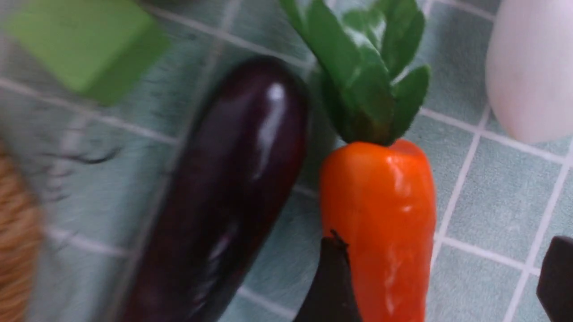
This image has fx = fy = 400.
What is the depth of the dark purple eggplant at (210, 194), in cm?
13.9
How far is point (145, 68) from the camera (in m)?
0.159
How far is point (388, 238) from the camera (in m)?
0.123
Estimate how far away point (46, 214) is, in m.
0.159
